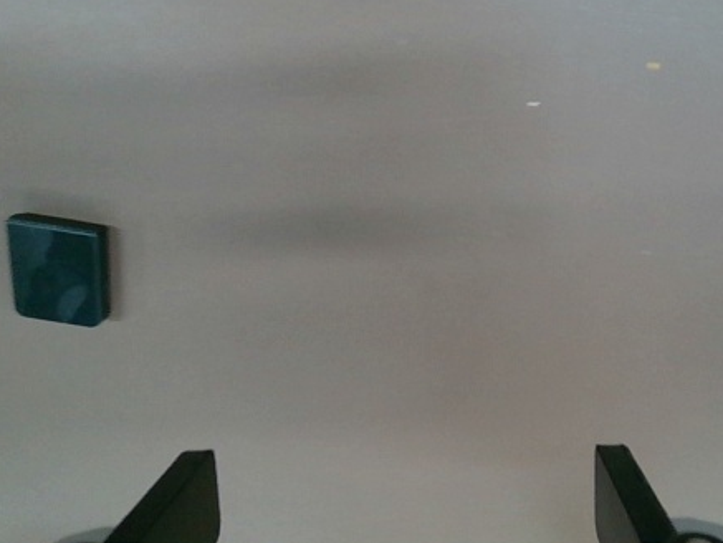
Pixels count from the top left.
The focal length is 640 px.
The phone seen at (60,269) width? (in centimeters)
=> 8 cm
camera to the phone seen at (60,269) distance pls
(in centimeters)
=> 49 cm
